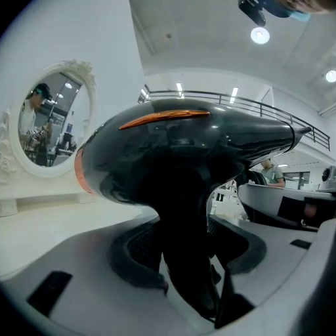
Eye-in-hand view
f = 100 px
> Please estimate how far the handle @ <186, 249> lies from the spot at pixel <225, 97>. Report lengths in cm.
About 420.3 cm
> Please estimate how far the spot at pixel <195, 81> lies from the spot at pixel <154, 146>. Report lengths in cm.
About 445.6 cm
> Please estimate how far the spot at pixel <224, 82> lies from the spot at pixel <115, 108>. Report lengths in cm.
About 397.4 cm
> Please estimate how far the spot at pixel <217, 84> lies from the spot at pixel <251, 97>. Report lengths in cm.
About 138.9 cm
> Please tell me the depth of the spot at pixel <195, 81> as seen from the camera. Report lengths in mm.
About 2943 mm
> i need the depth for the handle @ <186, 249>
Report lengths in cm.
About 7.1 cm
